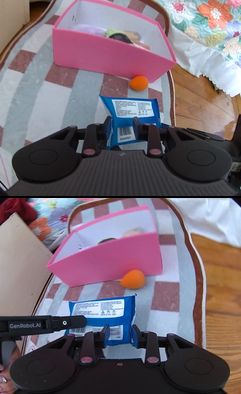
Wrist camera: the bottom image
Depth reading at the spot at pixel column 188, row 276?
22.0cm
Say which is more distant from the camera: the spot at pixel column 182, row 305 or the spot at pixel column 100, row 296.
the spot at pixel column 100, row 296
What distance separates the spot at pixel column 144, row 316 from the camera?
22.2cm
For the spot at pixel column 143, row 333 and the spot at pixel column 210, row 264, which is farther from the camera?
the spot at pixel column 210, row 264
